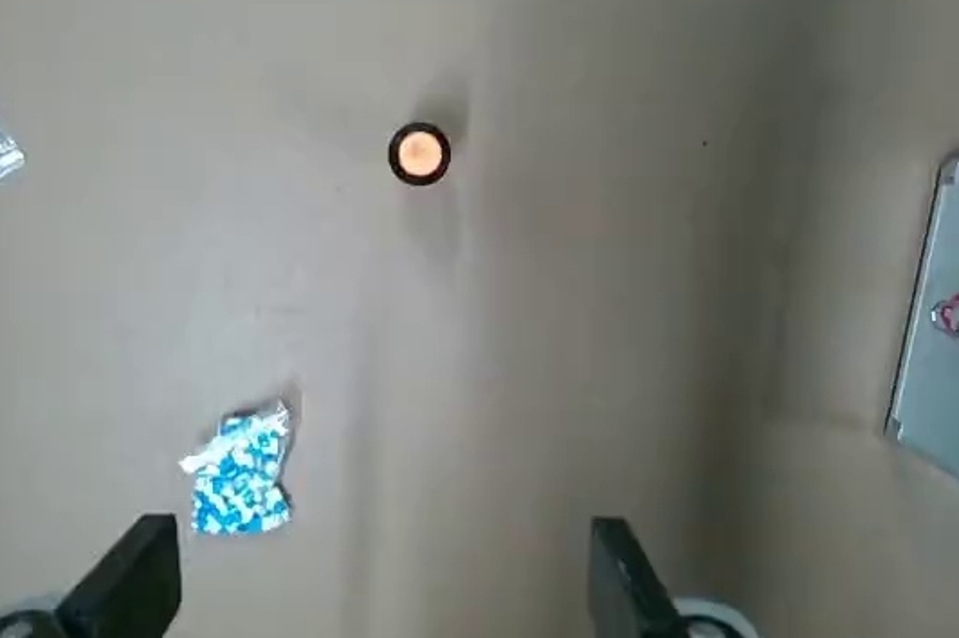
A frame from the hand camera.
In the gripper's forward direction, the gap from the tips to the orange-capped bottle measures 33.9 centimeters.
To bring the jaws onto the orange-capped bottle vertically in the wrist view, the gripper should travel 11.0 centimeters up.
